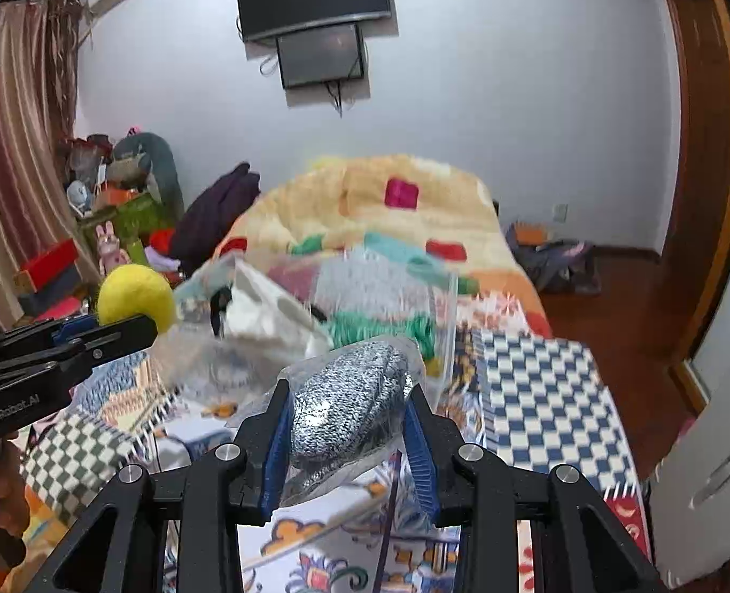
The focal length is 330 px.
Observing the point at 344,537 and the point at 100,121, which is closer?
the point at 344,537

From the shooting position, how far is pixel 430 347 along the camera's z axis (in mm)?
233

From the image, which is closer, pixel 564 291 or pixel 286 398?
pixel 286 398

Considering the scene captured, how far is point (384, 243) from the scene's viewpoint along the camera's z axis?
61.9 centimetres

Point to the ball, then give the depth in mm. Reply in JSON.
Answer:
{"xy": [136, 296], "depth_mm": 146}

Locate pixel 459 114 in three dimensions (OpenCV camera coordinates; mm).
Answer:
(474, -892, 1399)

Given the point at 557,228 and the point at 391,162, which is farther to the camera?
the point at 557,228

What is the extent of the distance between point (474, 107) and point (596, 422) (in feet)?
5.184

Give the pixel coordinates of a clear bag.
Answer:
[350, 405]

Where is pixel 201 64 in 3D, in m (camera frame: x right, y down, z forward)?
(-0.857, -1.278, 1.299)

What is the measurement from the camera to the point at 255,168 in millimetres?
1644

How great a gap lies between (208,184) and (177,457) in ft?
6.086

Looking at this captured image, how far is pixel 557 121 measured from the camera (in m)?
1.323

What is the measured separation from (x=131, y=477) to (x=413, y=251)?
59.2cm

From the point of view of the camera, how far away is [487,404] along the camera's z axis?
25.7 cm

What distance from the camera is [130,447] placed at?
0.204m

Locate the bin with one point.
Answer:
(441, 309)

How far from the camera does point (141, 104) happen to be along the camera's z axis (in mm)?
1404

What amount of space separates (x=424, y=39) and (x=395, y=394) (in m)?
1.684

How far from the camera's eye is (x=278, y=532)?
0.162m
